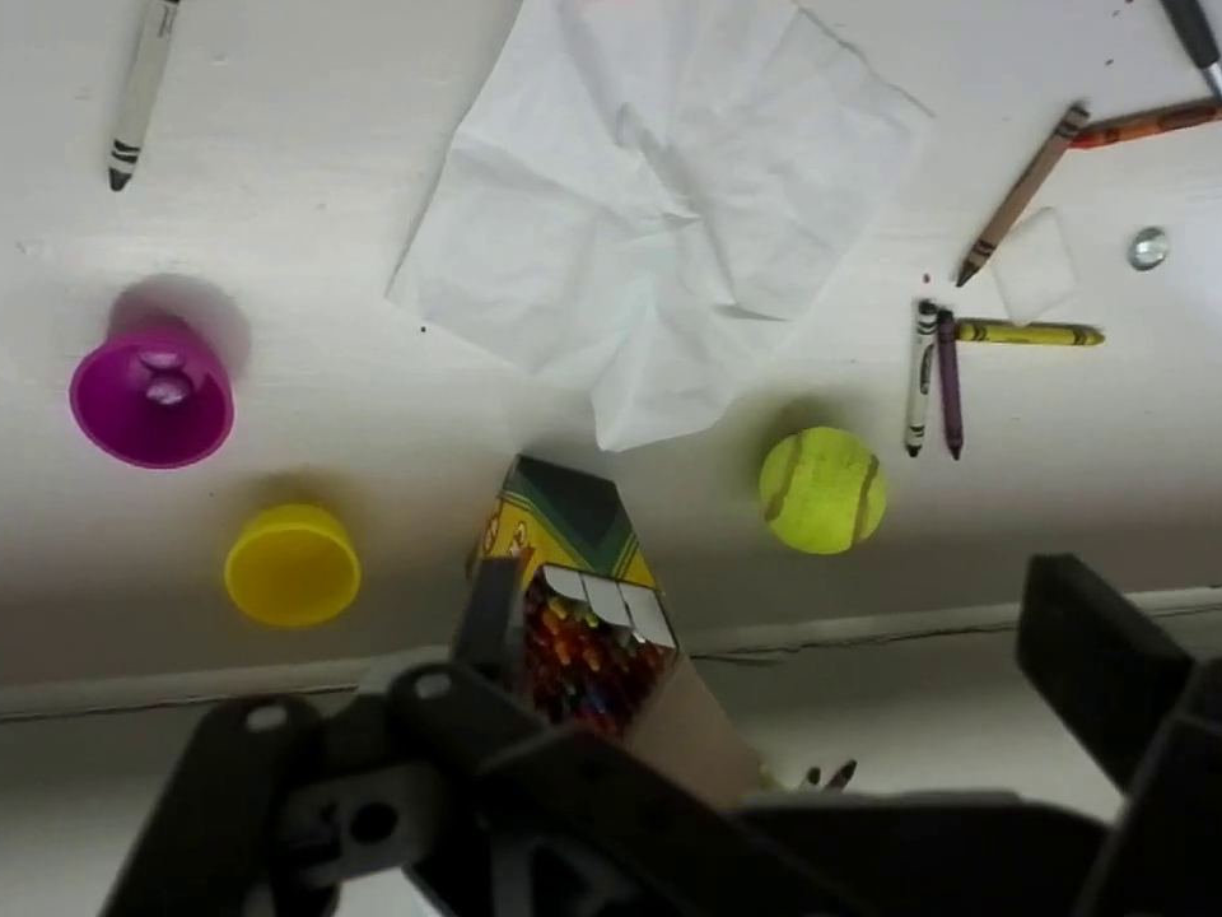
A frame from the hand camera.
The z-distance from the camera to the creased white paper sheet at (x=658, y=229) is 393 mm.
The z-distance from the camera to the tennis ball is 433 mm.
The z-distance from the camera to the purple cup at (x=153, y=392) is 388 mm.
The z-distance from the camera to the yellow cup at (x=292, y=566) is 426 mm.
Measured across, the tennis ball comes to 59 mm.
The yellow cup at (x=292, y=566) is roughly 57 mm across.
